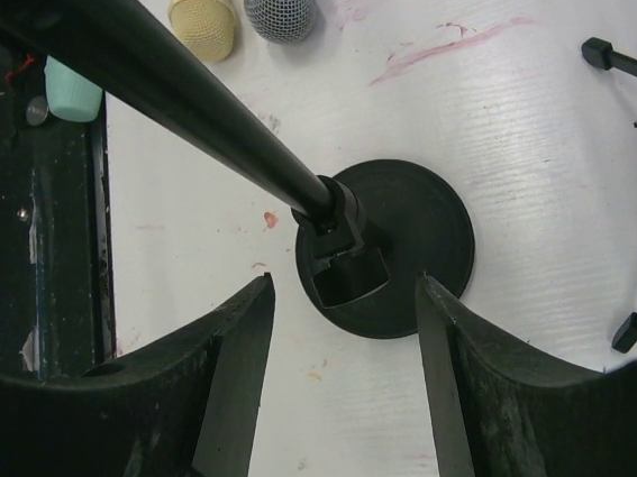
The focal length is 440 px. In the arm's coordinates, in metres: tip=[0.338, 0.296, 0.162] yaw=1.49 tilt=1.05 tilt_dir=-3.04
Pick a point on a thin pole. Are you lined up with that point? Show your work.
Thin pole: pixel (63, 5)
Spot straight below the gripper: (344, 287)
Offset right in the picture ≈ 0.009 m (measured parallel to the ground, though from here the point appears left of the landing spot)
Offset up in the picture ≈ 0.028 m
Picture right, in the arm's axes = (cos(yaw), sin(yaw)) = (cos(1.49), sin(1.49)) = (0.081, 0.997)
Picture up, in the arm's axes = (-sin(yaw), cos(yaw)) = (-0.997, 0.081)
Move = offset right × picture right + offset up × picture up = 0.009 × (0.081, 0.997) + 0.028 × (-0.997, 0.081) = (-0.027, 0.011) m
Goal = tip + move = (0.338, 0.296) + (-0.027, 0.011) = (0.311, 0.307) m
Distance to move = √((-0.027)² + 0.011²) = 0.029 m
Lined up (within 0.02 m)? 0.029 ≥ 0.02, so no
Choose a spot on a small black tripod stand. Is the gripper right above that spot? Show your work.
Small black tripod stand: pixel (598, 52)
Spot straight below the gripper: (344, 287)
Offset right in the picture ≈ 0.111 m
Offset up in the picture ≈ 0.134 m
Picture right, in the arm's axes = (cos(yaw), sin(yaw)) = (cos(1.49), sin(1.49)) = (0.081, 0.997)
Picture up, in the arm's axes = (-sin(yaw), cos(yaw)) = (-0.997, 0.081)
Move = offset right × picture right + offset up × picture up = 0.111 × (0.081, 0.997) + 0.134 × (-0.997, 0.081) = (-0.125, 0.122) m
Goal = tip + move = (0.338, 0.296) + (-0.125, 0.122) = (0.213, 0.418) m
Distance to move = √((-0.125)² + 0.122²) = 0.175 m
Lined up (within 0.02 m)? 0.175 ≥ 0.02, so no
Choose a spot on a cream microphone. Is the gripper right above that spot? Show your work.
Cream microphone: pixel (200, 8)
Spot straight below the gripper: (344, 287)
Offset right in the picture ≈ -0.150 m
Offset up in the picture ≈ 0.209 m
Picture right, in the arm's axes = (cos(yaw), sin(yaw)) = (cos(1.49), sin(1.49)) = (0.081, 0.997)
Picture up, in the arm's axes = (-sin(yaw), cos(yaw)) = (-0.997, 0.081)
Move = offset right × picture right + offset up × picture up = -0.150 × (0.081, 0.997) + 0.209 × (-0.997, 0.081) = (-0.221, -0.133) m
Goal = tip + move = (0.338, 0.296) + (-0.221, -0.133) = (0.117, 0.163) m
Distance to move = √((-0.221)² + (-0.133)²) = 0.258 m
Lined up (within 0.02 m)? 0.258 ≥ 0.02, so no
